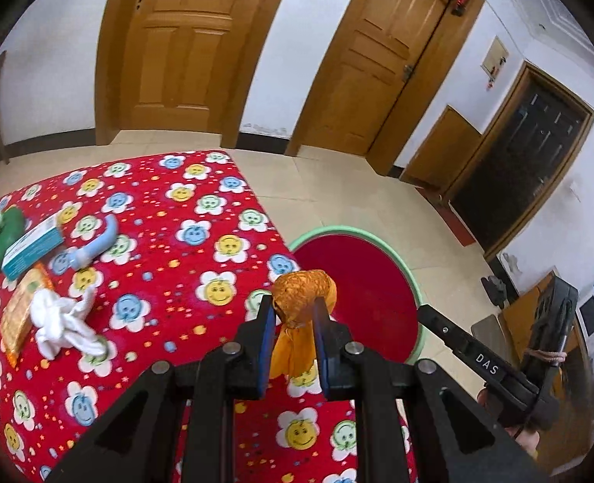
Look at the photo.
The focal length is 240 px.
**I need the depth offset of the table near [176, 296] relative to the crumpled orange wrapper near [303, 296], please. Answer in centimetres. No need to be exact.**
6 cm, approximately.

**Which lies at the greater depth: pixel [438, 230] or pixel [238, 303]?**
Pixel [438, 230] is deeper.

**I'm wondering how far the table near [176, 296] is from the crumpled orange wrapper near [303, 296]. Answer in centimetres. No need to be exact.**
13 cm

**How far off is pixel [456, 154] from whoever took this picture? Answer in centimetres. No need to be exact.**
The camera is 190 cm from pixel [456, 154].

**how far is pixel [483, 176] from pixel [456, 154] in real life
Answer in centimetres. No need to be exact.**
roughly 41 cm

